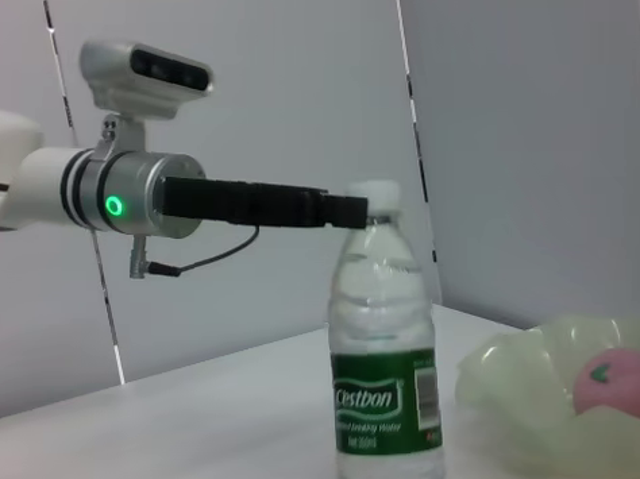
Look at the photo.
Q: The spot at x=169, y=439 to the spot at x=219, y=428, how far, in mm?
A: About 44 mm
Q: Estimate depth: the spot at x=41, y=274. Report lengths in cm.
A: About 88.4 cm
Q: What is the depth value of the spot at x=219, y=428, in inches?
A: About 28.8 in
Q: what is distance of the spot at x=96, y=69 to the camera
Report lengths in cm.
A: About 51.5 cm
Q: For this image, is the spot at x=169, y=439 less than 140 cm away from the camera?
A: Yes
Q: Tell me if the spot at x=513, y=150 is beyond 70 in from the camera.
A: No
